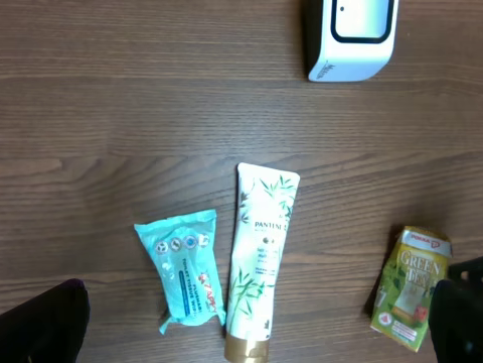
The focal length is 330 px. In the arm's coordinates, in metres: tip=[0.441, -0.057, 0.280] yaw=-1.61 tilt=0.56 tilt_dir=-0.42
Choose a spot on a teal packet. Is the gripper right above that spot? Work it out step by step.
Teal packet: pixel (177, 237)
Going straight down, the gripper lands at: (196, 227)
Offset right in the image ≈ -0.020 m
Offset up in the image ≈ -0.010 m
Image right, in the arm's axes = (cos(yaw), sin(yaw)) = (cos(-1.61), sin(-1.61)) = (-0.039, -0.999)
Image up, in the arm's axes = (-sin(yaw), cos(yaw)) = (0.999, -0.039)
Move = offset right × image right + offset up × image up = -0.020 × (-0.039, -0.999) + (-0.010) × (0.999, -0.039) = (-0.009, 0.020) m
Target = tip + move = (0.441, -0.057) + (-0.009, 0.020) = (0.432, -0.037) m
Distance to move = √((-0.009)² + 0.020²) = 0.022 m
Lined up (within 0.02 m)? 0.022 ≥ 0.02, so no
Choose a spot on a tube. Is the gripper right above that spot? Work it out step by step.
Tube: pixel (267, 185)
Going straight down, the gripper lands at: (196, 227)
Offset right in the image ≈ 0.079 m
Offset up in the image ≈ 0.047 m
Image right, in the arm's axes = (cos(yaw), sin(yaw)) = (cos(-1.61), sin(-1.61)) = (-0.039, -0.999)
Image up, in the arm's axes = (-sin(yaw), cos(yaw)) = (0.999, -0.039)
Move = offset right × image right + offset up × image up = 0.079 × (-0.039, -0.999) + 0.047 × (0.999, -0.039) = (0.044, -0.081) m
Target = tip + move = (0.441, -0.057) + (0.044, -0.081) = (0.485, -0.138) m
Distance to move = √(0.044² + (-0.081)²) = 0.092 m
Lined up (within 0.02 m)? 0.092 ≥ 0.02, so no
